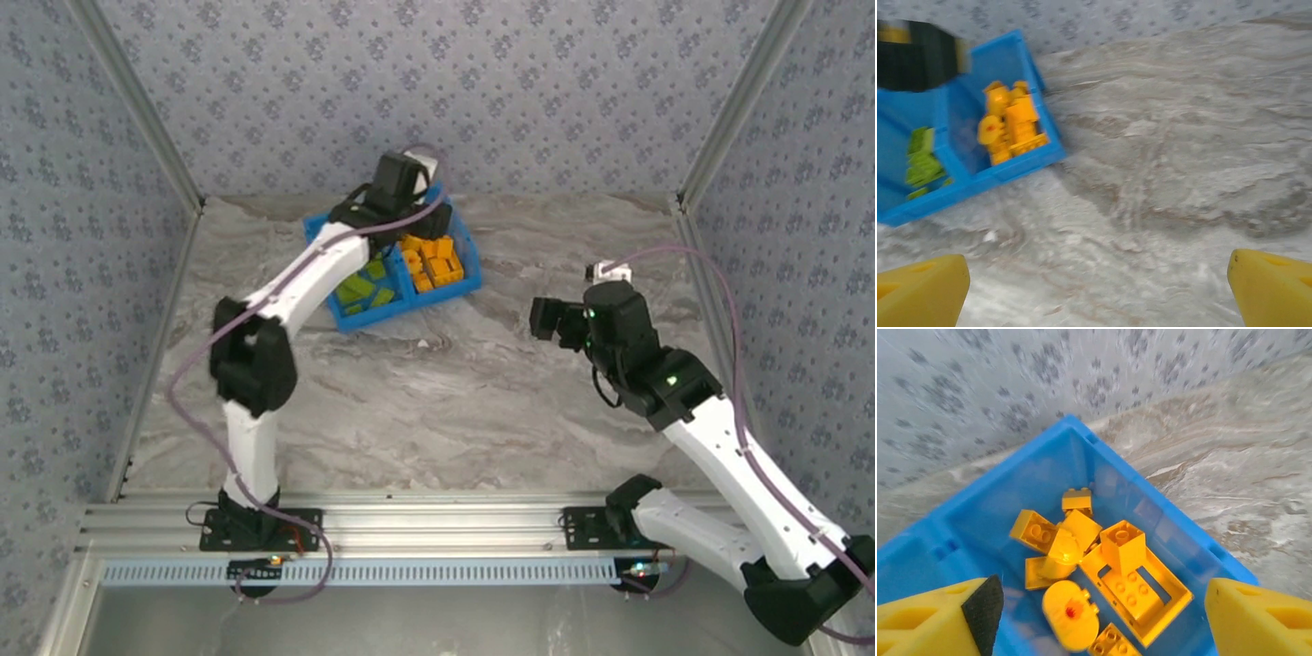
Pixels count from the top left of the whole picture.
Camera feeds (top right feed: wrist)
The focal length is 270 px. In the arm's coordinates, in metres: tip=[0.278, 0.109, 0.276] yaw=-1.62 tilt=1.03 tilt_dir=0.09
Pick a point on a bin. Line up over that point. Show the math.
Bin: pixel (1006, 170)
Spot straight below the gripper: (1151, 310)
Error right in the image: about -0.183 m
Error up in the image: about 0.184 m
Image right, in the arm's axes = (cos(yaw), sin(yaw)) = (cos(-1.62), sin(-1.62)) = (-0.049, -0.999)
Image up, in the arm's axes = (-sin(yaw), cos(yaw)) = (0.999, -0.049)
Move = error right * image right + error up * image up = -0.183 * (-0.049, -0.999) + 0.184 * (0.999, -0.049) = (0.193, 0.174) m
Target = tip + move = (0.278, 0.109) + (0.193, 0.174) = (0.471, 0.283) m
Distance to move = sqrt(0.193^2 + 0.174^2) = 0.260 m
Lined up to begin with (within 0.02 m)? 0.260 >= 0.02, so no
